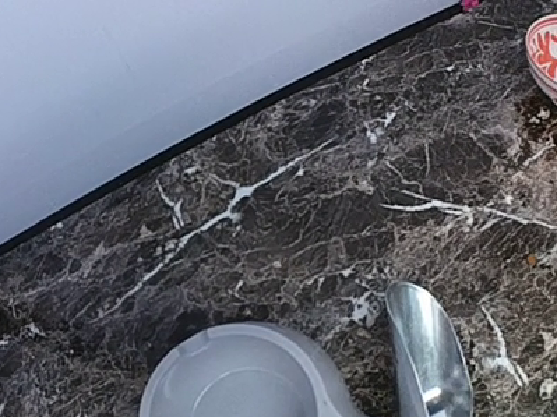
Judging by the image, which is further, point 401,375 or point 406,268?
point 406,268

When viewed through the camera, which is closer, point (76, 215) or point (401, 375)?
point (401, 375)

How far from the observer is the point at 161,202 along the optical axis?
47.5cm

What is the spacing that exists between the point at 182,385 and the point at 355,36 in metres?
0.41

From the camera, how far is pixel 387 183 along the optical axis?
0.42 m

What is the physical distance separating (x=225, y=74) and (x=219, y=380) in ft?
1.00

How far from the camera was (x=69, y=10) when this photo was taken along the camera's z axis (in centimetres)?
36.7

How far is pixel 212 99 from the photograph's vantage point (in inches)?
20.05

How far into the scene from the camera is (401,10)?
52.5cm

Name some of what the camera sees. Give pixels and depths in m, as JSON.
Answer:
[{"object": "scoop", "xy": [426, 354], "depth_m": 0.291}]

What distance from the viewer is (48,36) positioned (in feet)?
1.23

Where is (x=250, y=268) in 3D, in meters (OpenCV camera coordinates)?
(-0.024, 0.052, 0.414)

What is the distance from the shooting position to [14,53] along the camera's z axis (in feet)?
1.21

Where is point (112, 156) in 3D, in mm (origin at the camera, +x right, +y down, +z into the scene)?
(-182, -58, 505)

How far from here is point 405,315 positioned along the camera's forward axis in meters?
0.30

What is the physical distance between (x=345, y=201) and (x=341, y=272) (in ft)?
0.22

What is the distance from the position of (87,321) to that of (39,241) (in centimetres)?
13.0

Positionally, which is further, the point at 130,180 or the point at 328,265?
the point at 130,180
